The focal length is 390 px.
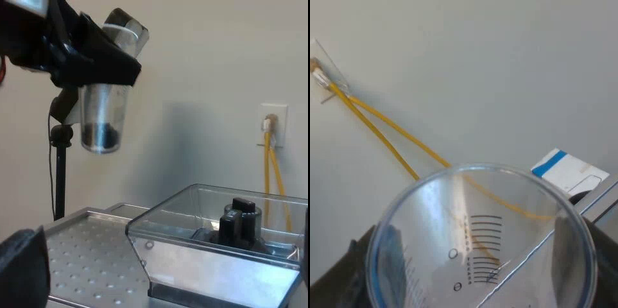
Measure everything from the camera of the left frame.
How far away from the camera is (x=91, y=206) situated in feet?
4.816

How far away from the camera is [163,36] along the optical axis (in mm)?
1238

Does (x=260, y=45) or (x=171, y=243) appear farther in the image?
(x=260, y=45)

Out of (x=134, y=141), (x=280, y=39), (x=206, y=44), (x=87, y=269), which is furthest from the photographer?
(x=134, y=141)

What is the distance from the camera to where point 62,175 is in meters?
1.065

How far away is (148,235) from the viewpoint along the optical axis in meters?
0.292

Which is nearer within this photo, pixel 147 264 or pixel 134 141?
pixel 147 264

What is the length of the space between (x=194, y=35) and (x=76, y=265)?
3.153 feet

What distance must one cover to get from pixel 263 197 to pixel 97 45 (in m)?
0.219

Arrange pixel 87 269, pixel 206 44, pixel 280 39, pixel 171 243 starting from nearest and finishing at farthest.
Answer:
pixel 171 243 < pixel 87 269 < pixel 280 39 < pixel 206 44

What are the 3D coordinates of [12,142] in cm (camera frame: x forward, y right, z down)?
(161.8, -57.1, -4.5)

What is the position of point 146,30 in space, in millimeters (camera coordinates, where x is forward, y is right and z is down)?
(1023, -19, -317)

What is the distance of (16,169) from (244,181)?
0.949m

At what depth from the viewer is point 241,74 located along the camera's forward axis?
3.732 ft

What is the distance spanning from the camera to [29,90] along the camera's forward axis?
1.534 metres

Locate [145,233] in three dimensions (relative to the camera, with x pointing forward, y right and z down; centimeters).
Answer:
(29.3, -0.6, 6.0)

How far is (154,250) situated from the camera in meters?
0.294

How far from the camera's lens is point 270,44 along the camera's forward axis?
1090 millimetres

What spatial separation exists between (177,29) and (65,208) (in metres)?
0.788

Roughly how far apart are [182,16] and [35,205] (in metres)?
0.932

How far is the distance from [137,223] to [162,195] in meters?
1.013

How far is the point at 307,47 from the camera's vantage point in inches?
41.39
